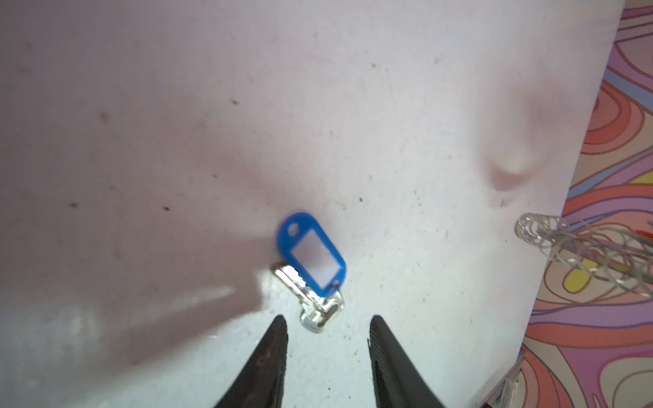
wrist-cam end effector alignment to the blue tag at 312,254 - 0.7 centimeters left, 1.3 centimeters up.
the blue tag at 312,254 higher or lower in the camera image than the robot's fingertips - Higher.
